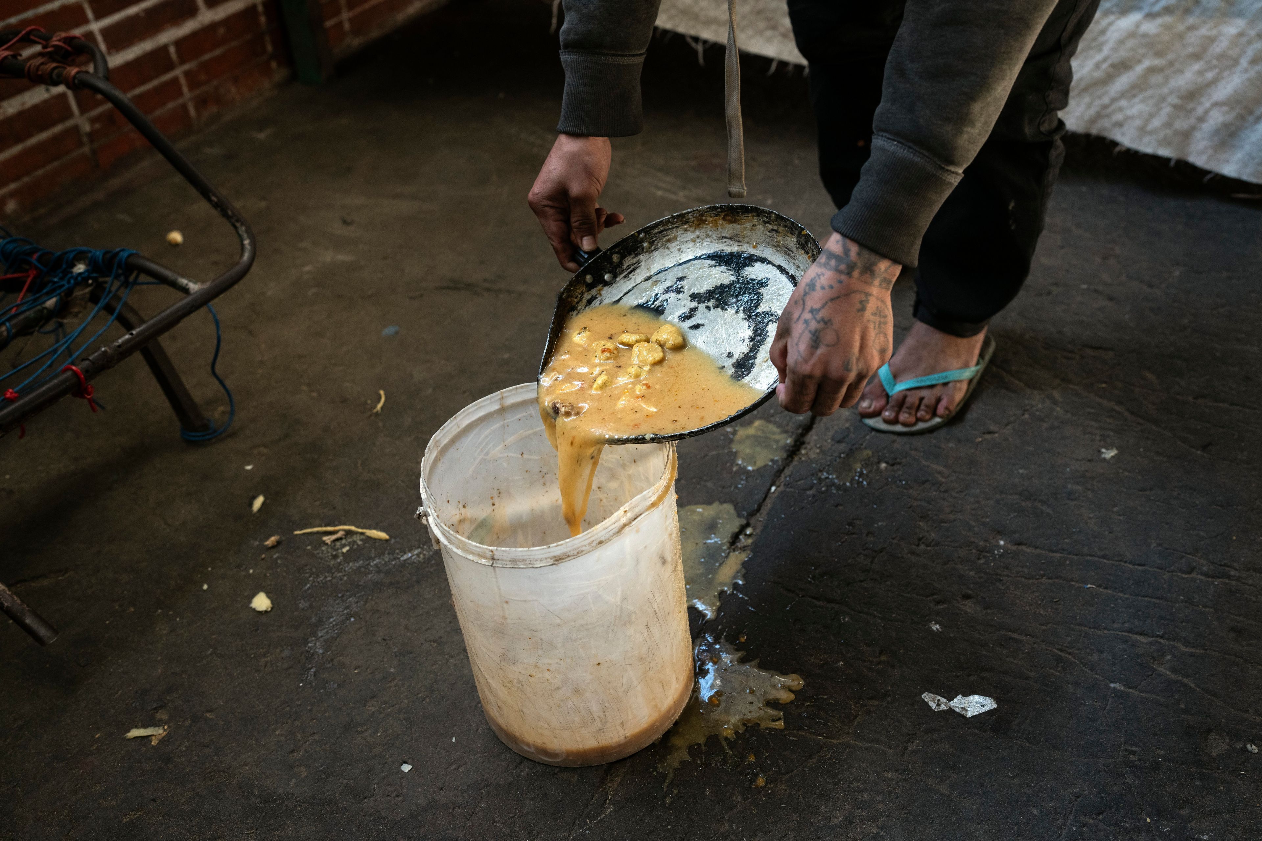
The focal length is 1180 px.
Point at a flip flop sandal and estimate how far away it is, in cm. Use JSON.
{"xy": [930, 382], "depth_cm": 165.5}
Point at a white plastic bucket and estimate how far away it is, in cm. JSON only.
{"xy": [557, 588], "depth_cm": 113.8}
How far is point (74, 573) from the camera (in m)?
1.522
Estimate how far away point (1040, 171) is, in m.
1.506
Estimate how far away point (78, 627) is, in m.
1.458
